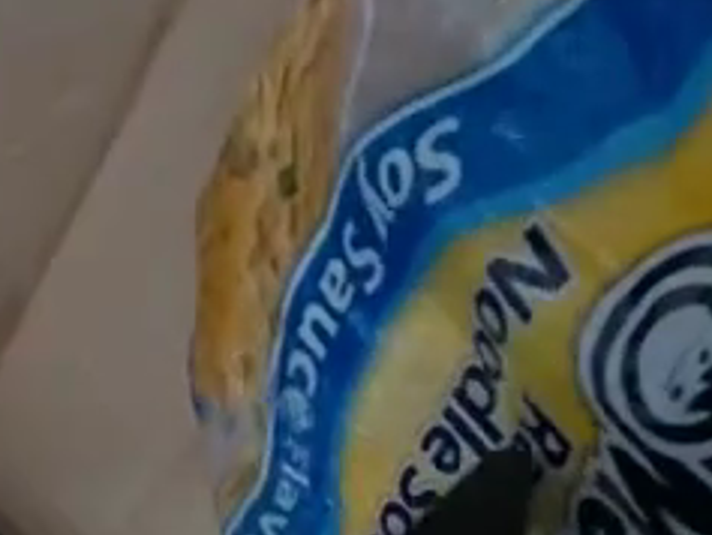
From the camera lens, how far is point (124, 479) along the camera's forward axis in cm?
23.5

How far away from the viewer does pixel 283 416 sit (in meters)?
0.117

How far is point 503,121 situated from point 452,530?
0.118 ft

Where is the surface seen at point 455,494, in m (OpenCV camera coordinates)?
(0.009, 0.021, 0.089)

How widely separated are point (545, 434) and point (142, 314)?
138mm

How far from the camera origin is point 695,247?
0.074 meters

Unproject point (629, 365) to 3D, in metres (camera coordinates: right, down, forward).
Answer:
(0.023, 0.008, 0.079)

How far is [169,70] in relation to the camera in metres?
0.182

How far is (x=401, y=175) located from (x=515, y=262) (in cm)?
1.7

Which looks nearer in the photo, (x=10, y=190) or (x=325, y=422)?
(x=325, y=422)

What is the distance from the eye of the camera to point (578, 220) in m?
0.081

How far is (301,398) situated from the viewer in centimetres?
11.2

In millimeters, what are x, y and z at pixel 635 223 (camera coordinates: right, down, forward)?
(23, -4, 77)

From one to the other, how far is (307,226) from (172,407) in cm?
11.7

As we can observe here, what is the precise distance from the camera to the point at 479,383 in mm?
91

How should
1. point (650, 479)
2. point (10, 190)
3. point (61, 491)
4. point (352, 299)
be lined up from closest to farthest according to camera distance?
point (650, 479) → point (352, 299) → point (10, 190) → point (61, 491)

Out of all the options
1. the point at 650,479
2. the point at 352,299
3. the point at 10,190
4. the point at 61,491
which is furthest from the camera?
the point at 61,491

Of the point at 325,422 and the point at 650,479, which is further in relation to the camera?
the point at 325,422

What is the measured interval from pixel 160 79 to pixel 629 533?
0.424 feet

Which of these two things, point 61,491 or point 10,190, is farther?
point 61,491

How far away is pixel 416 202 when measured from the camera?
0.095 metres

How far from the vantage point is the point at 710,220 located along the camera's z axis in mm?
74

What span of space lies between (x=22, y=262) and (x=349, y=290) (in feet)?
0.431
